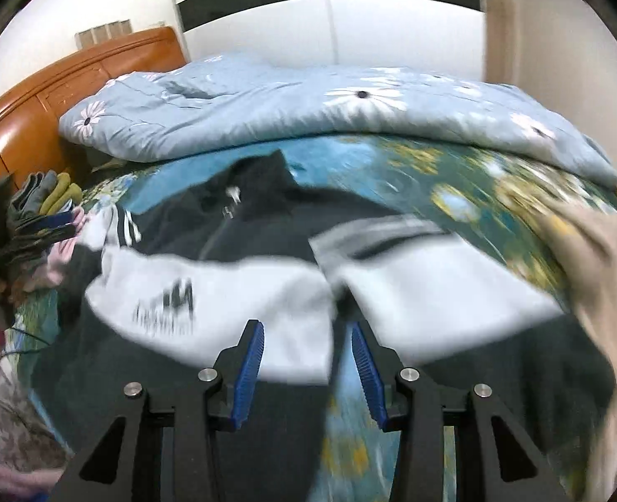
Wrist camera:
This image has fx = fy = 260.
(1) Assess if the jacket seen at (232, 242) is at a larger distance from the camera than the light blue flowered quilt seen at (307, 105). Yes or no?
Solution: no
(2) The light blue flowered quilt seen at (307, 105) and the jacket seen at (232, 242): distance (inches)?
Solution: 16 inches
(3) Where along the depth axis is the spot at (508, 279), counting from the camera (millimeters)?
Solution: 204 millimeters
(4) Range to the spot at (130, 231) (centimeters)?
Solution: 36 centimeters
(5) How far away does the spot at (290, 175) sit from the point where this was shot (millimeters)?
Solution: 355 millimeters
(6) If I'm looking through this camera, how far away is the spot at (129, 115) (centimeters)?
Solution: 60 centimeters
